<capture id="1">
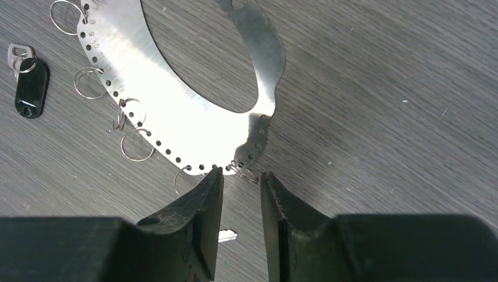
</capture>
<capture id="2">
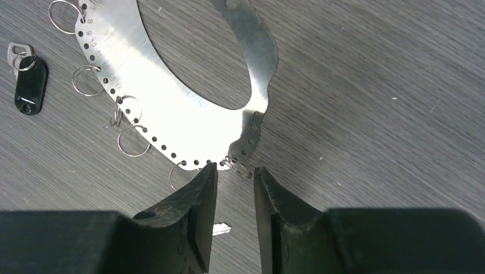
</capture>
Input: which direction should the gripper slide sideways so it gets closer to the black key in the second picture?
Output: Left.
